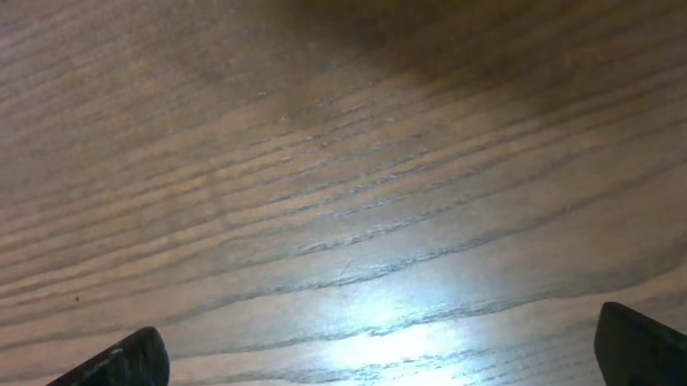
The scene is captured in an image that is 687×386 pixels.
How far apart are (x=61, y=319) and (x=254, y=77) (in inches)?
5.83

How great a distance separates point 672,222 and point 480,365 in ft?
0.315

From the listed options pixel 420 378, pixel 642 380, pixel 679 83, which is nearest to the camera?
pixel 642 380

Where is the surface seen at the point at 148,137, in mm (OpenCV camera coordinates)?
(-81, -23, 180)

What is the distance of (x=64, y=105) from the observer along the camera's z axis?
0.600ft

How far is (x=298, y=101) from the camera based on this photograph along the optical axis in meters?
0.168

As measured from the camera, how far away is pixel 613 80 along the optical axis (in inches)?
5.85

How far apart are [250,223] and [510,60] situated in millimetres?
122

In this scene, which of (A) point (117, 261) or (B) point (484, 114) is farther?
(A) point (117, 261)

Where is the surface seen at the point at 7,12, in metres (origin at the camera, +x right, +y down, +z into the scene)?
(-0.136, -0.073, 0.179)

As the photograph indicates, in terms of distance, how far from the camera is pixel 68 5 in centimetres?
17.5

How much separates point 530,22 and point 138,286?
0.647 ft

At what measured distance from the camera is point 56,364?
0.209 metres

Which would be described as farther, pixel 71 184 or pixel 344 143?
pixel 71 184

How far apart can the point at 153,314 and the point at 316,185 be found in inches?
3.87

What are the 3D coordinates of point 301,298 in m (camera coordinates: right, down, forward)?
(-0.018, 0.046, 0.183)

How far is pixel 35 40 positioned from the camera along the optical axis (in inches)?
7.06

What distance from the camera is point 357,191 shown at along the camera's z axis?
0.561ft

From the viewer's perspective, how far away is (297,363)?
0.190 m

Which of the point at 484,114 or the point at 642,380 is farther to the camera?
the point at 484,114

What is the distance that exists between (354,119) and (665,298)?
0.144m

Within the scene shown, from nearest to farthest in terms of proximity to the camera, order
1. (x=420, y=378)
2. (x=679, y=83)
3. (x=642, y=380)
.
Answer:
1. (x=642, y=380)
2. (x=679, y=83)
3. (x=420, y=378)

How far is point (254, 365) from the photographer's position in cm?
19.3
